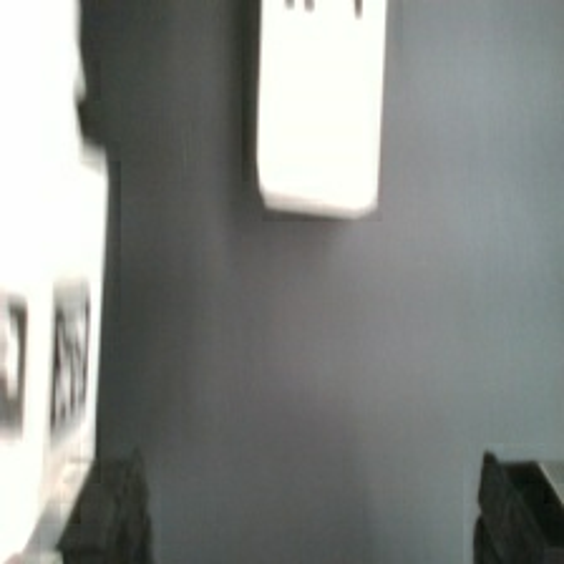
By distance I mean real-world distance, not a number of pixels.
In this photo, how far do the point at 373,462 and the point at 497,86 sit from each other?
82 mm

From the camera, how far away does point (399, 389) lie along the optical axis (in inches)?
5.29

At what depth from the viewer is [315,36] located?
0.332ft

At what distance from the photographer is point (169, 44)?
132 millimetres

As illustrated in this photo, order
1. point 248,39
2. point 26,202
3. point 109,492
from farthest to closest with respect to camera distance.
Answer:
point 248,39 → point 26,202 → point 109,492

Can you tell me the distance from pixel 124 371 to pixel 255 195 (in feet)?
0.180

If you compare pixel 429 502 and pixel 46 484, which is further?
pixel 429 502

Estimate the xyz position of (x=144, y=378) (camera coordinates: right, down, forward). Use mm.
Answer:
(-47, 19, 133)

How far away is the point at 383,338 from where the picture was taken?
0.134 meters

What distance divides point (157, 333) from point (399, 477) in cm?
8.6

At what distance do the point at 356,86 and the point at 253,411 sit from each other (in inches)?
2.70

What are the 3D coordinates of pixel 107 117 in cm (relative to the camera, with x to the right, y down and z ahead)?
(-5.9, -3.0, 13.2)

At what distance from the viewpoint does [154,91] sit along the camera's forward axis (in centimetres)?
13.2

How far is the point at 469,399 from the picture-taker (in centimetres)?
13.5

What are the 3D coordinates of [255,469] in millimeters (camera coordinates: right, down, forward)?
(-10, 36, 134)

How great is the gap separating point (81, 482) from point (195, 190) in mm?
69

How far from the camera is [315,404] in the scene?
0.134 meters

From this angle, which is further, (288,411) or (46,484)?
(288,411)

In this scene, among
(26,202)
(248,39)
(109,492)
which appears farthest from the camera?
(248,39)

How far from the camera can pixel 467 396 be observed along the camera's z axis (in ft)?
0.441

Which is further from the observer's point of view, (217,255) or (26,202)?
(217,255)

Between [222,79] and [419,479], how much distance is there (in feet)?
0.329

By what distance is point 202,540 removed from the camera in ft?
0.439
